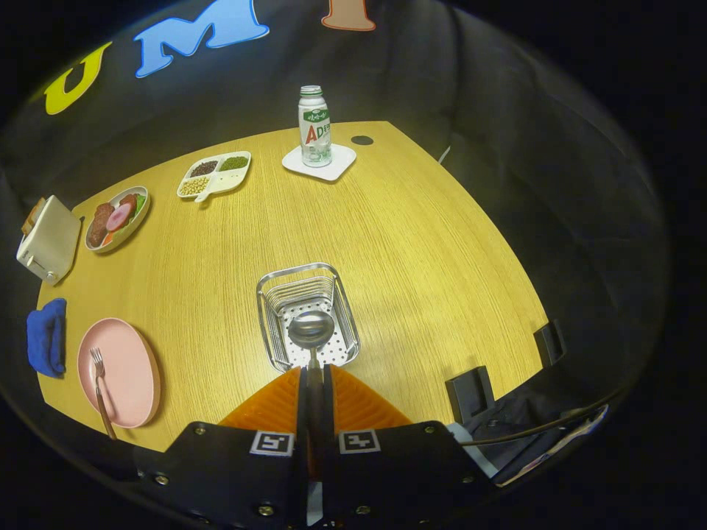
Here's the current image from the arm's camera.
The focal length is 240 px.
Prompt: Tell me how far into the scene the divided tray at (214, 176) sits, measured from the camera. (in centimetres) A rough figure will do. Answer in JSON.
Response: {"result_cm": 44}

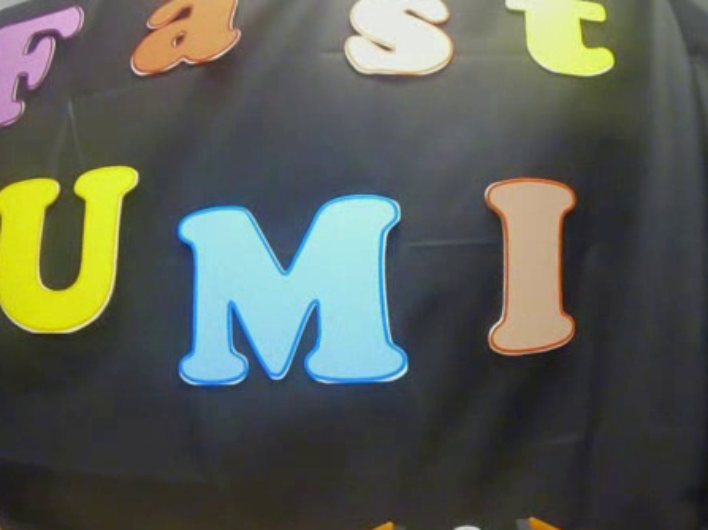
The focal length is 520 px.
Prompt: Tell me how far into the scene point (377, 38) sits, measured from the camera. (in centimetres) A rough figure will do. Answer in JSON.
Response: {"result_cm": 87}

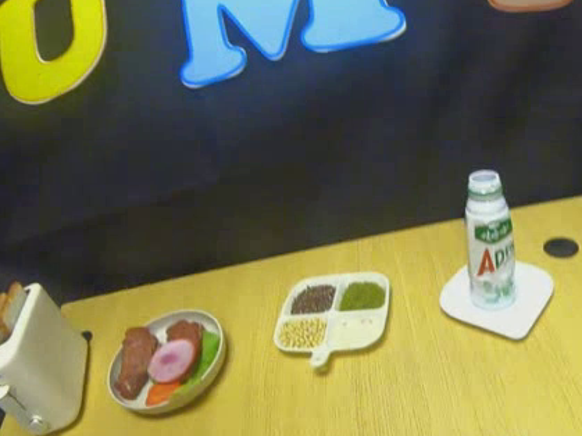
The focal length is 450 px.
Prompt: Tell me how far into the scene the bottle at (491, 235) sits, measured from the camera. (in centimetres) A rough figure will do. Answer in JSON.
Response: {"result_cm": 48}

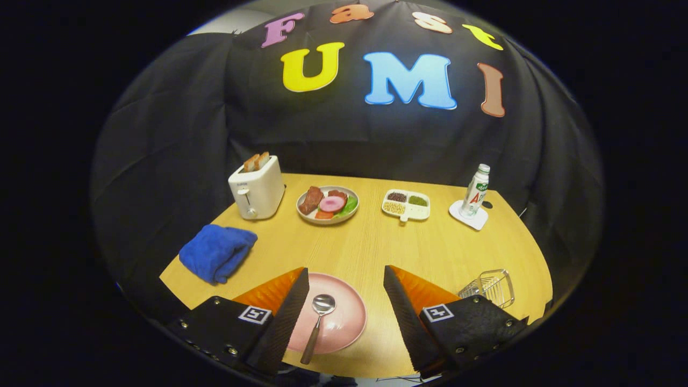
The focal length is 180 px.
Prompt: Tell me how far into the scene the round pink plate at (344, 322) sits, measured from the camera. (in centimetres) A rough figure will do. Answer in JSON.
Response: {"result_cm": 24}

